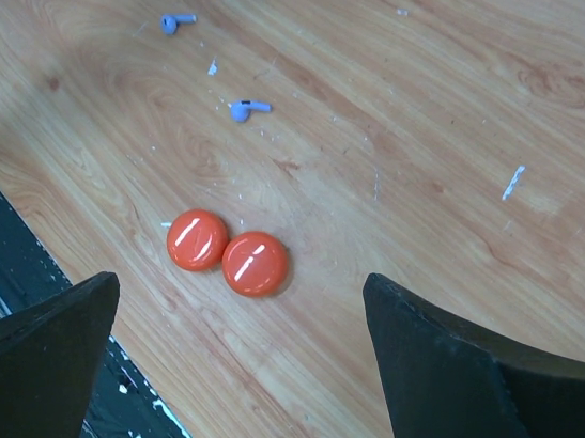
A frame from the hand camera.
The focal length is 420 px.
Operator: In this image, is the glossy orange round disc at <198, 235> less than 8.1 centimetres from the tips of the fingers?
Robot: no
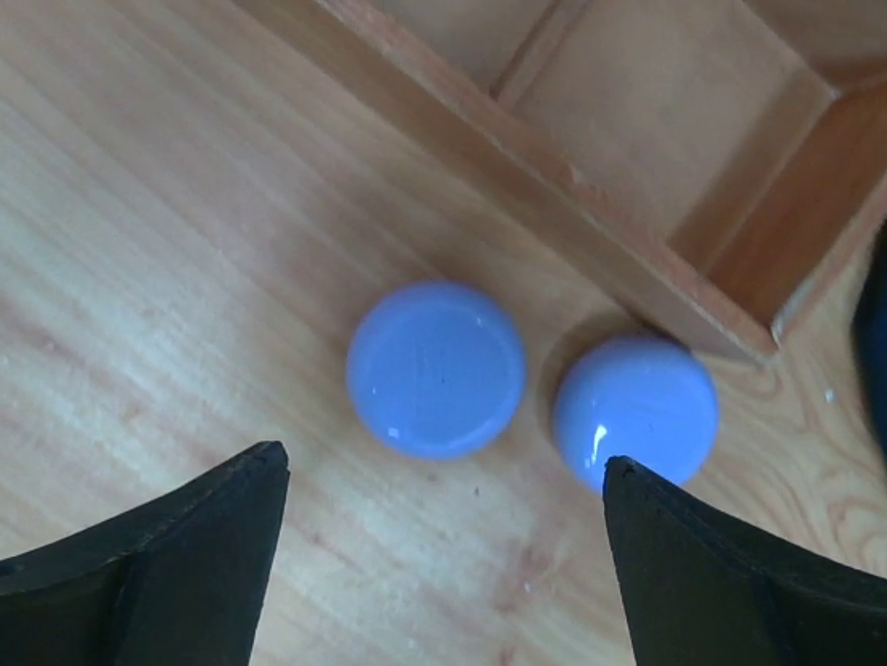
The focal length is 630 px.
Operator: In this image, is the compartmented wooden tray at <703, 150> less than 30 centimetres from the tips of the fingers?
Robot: yes
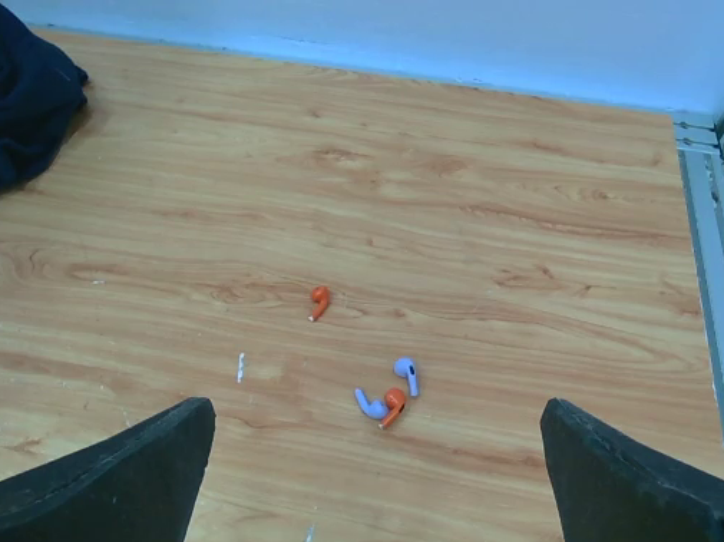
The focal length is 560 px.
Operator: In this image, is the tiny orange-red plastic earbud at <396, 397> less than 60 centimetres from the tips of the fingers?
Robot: yes
